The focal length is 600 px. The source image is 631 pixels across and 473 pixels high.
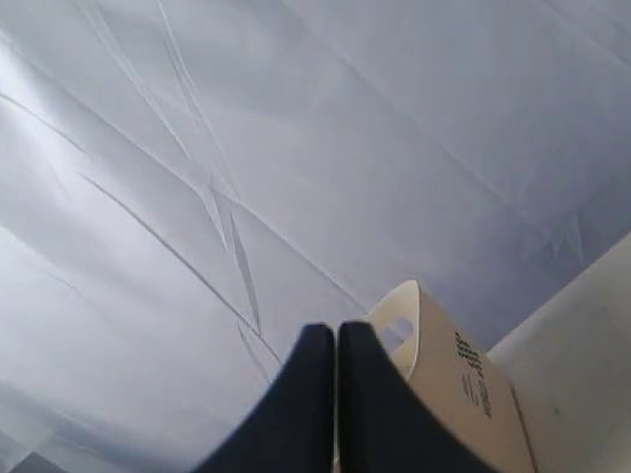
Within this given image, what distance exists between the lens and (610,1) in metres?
0.671

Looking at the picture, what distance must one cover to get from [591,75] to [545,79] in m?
0.053

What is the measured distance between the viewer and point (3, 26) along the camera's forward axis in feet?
2.589

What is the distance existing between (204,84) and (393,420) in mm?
744

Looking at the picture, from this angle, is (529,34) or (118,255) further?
(118,255)

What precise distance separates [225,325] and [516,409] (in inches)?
18.97

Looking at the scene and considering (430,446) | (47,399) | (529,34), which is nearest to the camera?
(430,446)

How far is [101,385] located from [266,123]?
1.709 feet

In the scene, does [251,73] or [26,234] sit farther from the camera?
[26,234]

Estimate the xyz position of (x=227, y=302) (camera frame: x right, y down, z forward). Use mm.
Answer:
(-130, 97, 894)

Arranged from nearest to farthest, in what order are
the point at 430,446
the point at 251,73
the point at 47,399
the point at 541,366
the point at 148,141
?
the point at 430,446 < the point at 541,366 < the point at 251,73 < the point at 148,141 < the point at 47,399

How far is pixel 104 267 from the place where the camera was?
902 mm

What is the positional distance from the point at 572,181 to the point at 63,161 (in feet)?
2.242

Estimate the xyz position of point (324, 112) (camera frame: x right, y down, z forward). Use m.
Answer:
(0.012, -0.161, 0.766)

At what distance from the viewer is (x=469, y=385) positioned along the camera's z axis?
489 millimetres

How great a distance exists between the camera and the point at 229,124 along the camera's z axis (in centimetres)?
79.1

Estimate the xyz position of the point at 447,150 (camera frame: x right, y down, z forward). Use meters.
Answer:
(0.169, -0.110, 0.759)

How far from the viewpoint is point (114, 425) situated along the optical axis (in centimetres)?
102.0

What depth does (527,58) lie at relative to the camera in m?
0.705

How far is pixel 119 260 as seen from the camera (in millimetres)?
894

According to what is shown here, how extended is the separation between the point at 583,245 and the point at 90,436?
834 mm

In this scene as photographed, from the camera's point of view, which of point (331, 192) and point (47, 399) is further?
point (47, 399)

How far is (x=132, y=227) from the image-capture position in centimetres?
87.0
